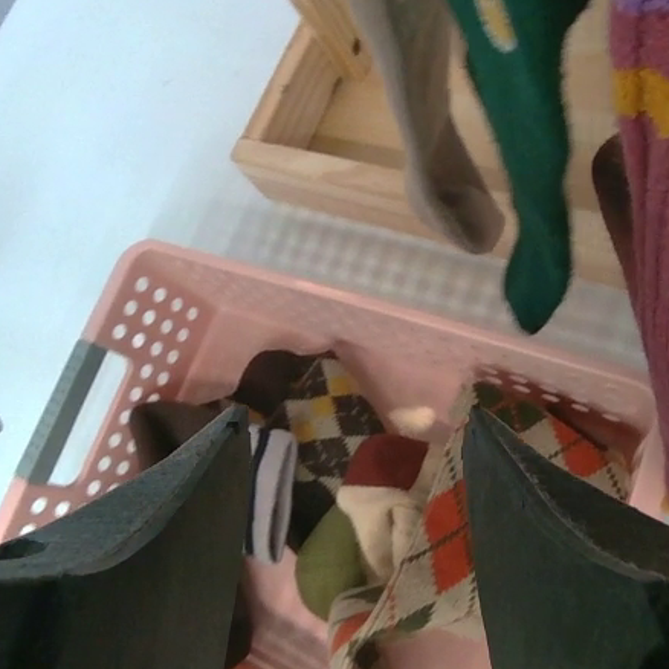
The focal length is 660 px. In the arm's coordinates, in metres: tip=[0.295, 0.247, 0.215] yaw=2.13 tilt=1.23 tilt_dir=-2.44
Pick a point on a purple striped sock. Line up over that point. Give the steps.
Purple striped sock: at (666, 208)
Spot straight below the gripper: (506, 498)
Error right in the image ≈ 0.068 m
Error up in the image ≈ 0.037 m
Image right, in the arm's axes = (cos(yaw), sin(yaw)) = (cos(2.13), sin(2.13)) = (-0.531, 0.848)
Image up, in the arm's axes = (-sin(yaw), cos(yaw)) = (-0.848, -0.531)
Move = error right * image right + error up * image up = 0.068 * (-0.531, 0.848) + 0.037 * (-0.848, -0.531) = (-0.067, 0.038) m
New position = tip + move = (0.295, 0.247) + (-0.067, 0.038) = (0.228, 0.285) m
Distance to move = sqrt((-0.067)^2 + 0.038^2) = 0.077 m
Lined up to begin with (within 0.02 m)? 0.077 >= 0.02, so no
